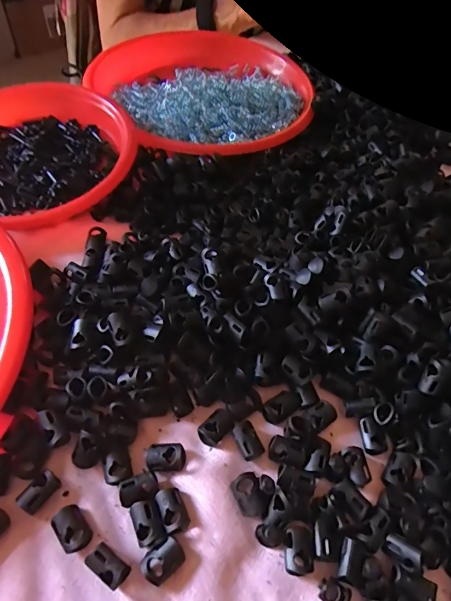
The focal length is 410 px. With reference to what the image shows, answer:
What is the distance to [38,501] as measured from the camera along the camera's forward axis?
0.668 feet

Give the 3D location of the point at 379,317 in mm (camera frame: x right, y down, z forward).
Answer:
(94, 10, 253)

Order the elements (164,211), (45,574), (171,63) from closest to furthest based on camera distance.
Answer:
(45,574) < (164,211) < (171,63)

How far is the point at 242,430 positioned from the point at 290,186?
20.7cm

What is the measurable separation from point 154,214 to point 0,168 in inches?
5.37

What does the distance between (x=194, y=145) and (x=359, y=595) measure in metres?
0.337

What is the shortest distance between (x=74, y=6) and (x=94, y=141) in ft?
1.500

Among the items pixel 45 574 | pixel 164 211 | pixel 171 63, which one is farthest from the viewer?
pixel 171 63

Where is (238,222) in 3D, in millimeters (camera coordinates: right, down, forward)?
(11, -62, 329)

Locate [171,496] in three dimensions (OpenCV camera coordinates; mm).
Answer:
(-28, 99, 209)

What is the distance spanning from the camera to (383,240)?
288mm

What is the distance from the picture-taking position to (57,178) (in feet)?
1.077

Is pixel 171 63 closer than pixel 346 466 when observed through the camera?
No

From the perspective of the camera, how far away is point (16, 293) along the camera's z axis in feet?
0.808

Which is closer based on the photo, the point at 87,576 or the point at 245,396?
the point at 87,576

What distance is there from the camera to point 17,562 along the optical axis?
19.6 centimetres

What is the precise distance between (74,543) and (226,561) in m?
0.073

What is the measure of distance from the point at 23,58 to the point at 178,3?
986 millimetres

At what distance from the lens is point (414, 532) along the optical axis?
21.2 centimetres

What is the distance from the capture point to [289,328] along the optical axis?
24.6cm

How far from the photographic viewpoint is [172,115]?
37.8 cm

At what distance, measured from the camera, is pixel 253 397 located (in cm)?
24.8

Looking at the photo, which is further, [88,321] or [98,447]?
[88,321]
